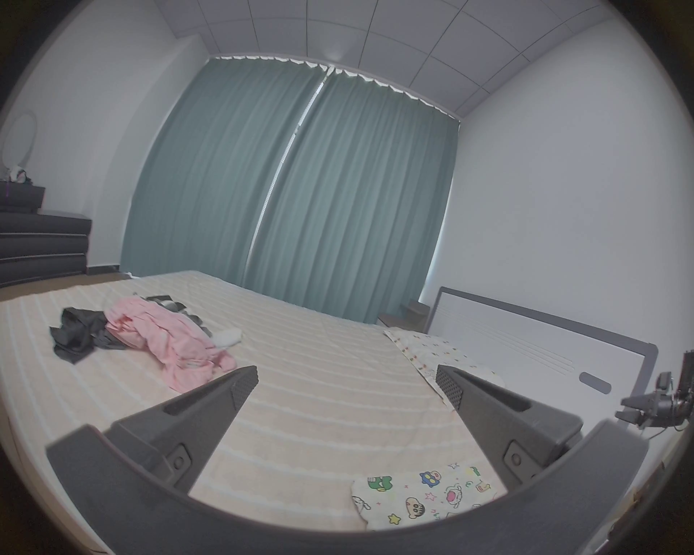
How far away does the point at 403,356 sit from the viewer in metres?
0.948

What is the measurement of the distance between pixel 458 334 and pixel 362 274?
936 millimetres

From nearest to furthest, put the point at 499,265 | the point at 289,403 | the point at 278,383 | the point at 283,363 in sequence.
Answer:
the point at 289,403 < the point at 278,383 < the point at 283,363 < the point at 499,265

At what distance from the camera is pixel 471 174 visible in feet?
4.585

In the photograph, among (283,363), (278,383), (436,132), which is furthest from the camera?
(436,132)

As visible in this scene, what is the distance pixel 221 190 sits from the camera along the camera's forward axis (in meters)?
1.405

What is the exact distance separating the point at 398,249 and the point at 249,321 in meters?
1.409

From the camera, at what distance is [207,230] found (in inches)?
56.43

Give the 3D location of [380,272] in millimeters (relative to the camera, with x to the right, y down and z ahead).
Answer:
(312, -53, 1733)

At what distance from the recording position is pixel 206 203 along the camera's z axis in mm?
1401

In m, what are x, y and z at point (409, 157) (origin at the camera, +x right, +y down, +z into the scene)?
(0.626, -1.203, 1.619)

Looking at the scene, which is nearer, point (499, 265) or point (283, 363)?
point (283, 363)

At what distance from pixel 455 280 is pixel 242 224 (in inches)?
72.33

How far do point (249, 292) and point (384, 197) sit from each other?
139.3 centimetres

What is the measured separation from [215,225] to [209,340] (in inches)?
56.02

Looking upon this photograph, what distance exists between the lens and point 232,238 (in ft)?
4.829

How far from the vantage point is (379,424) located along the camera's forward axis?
1.414ft

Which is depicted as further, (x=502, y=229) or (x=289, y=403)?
(x=502, y=229)

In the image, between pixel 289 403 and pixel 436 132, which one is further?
pixel 436 132

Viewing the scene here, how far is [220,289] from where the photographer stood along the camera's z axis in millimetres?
1095

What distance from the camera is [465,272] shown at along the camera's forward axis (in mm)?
1266

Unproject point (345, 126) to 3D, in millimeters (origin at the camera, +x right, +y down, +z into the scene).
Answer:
(-11, -1449, 1495)

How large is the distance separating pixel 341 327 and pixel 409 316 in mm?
830
